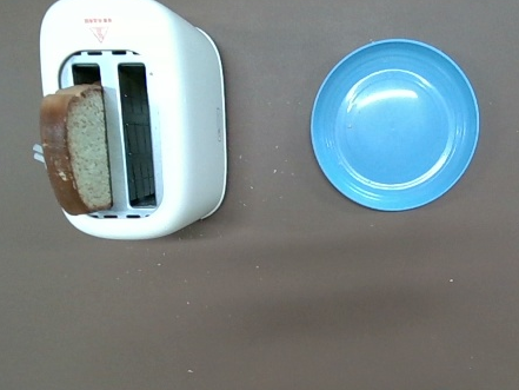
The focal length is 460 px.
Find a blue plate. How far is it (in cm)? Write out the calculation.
Location: (396, 108)
Edge pixels: (394, 39), (394, 210)
Size in pixels = 210 - 39 = 171 px
Physical size ~ 19.7 cm
Distance from the camera = focal length * physical size / size in pixels = 460 * 19.7 / 171 = 53.0 cm
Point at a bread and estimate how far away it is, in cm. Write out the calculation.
Location: (72, 114)
Edge pixels: (69, 88), (81, 214)
Size in pixels = sqrt((81 - 69)**2 + (214 - 88)**2) = 127 px
Physical size ~ 10.0 cm
Distance from the camera = focal length * physical size / size in pixels = 460 * 10.0 / 127 = 36.2 cm
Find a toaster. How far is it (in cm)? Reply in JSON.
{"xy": [155, 64], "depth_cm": 39.8}
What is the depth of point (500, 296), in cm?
60.2
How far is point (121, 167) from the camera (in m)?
0.419
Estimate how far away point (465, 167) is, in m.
0.540
